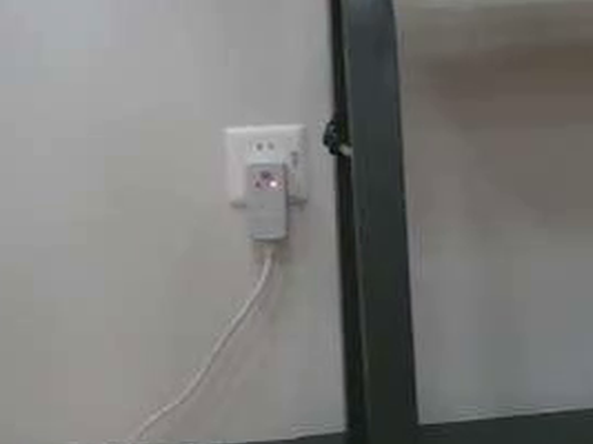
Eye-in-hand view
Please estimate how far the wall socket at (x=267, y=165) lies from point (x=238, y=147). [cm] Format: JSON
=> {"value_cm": 4.1}
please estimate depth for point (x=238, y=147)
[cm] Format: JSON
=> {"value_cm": 95.0}
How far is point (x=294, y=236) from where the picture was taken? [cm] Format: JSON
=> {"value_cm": 97.4}
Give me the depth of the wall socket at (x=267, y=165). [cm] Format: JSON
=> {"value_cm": 93.2}
